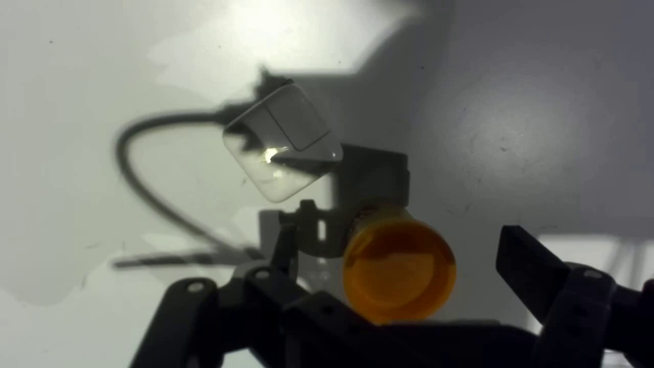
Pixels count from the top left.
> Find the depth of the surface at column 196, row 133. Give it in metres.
Maybe 0.195 metres.
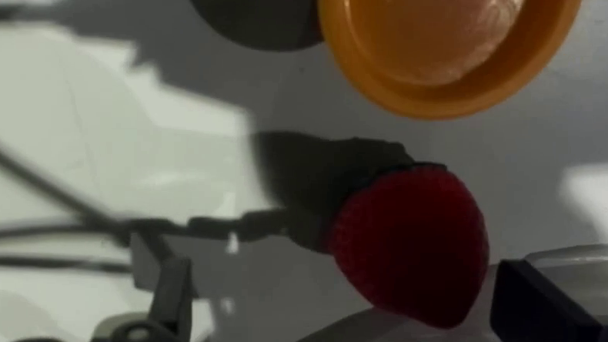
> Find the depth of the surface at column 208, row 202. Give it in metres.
Maybe 0.187 metres.
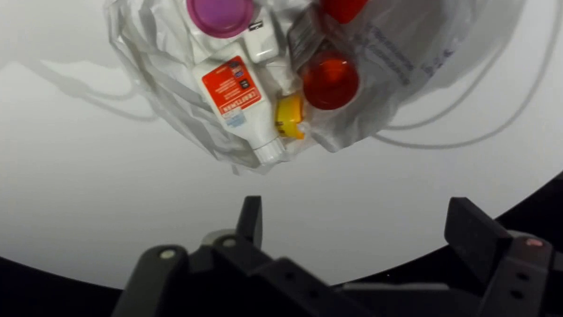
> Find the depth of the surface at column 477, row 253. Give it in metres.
Maybe 0.133 metres.
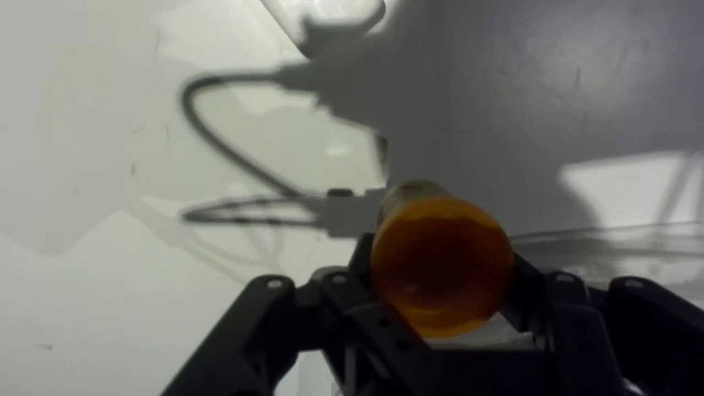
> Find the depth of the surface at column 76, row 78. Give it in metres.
Maybe 0.219 metres.
